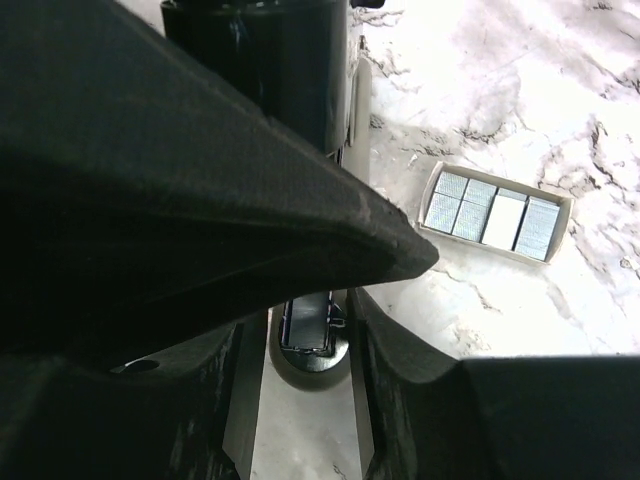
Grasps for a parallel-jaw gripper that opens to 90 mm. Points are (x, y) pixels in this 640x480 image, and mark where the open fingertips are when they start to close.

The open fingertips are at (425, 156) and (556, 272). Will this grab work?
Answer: Yes

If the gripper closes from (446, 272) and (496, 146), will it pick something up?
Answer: No

